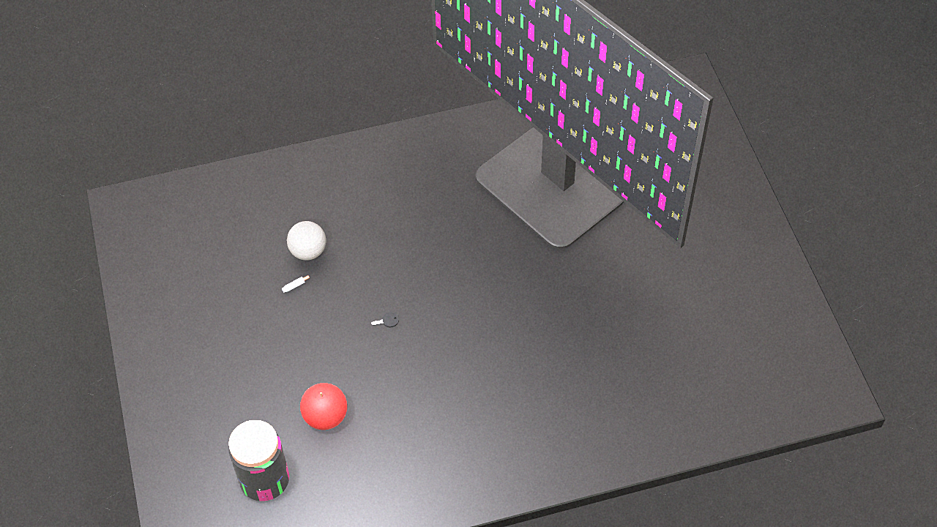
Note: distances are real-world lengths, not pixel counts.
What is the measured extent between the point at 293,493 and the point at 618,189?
0.686m

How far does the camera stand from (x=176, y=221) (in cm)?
242.0

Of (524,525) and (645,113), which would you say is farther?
(524,525)

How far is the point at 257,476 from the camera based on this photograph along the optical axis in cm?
205.9

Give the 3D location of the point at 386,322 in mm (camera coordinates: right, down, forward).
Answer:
(-132, 94, 2302)

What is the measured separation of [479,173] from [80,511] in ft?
4.147

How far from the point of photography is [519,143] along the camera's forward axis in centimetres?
248.9

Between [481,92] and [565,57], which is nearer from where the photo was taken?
[565,57]

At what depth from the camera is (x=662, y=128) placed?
205.7cm

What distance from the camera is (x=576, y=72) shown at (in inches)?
84.57

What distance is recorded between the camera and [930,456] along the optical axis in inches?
123.44

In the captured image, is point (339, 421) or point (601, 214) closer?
point (339, 421)

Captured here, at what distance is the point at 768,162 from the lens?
141.04 inches

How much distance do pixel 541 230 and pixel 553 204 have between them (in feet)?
0.186

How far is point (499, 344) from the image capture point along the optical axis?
2281 mm

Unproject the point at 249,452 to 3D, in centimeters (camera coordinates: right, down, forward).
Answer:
(-31.1, 26.8, 203.9)

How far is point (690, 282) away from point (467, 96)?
1.492 m
